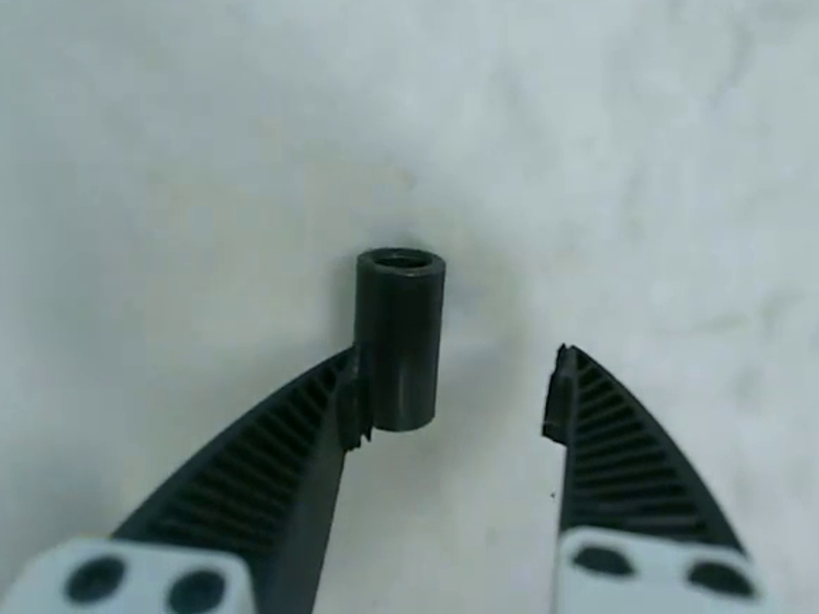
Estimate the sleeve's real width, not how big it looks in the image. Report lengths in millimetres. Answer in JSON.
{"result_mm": 18}
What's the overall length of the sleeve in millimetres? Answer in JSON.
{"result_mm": 39}
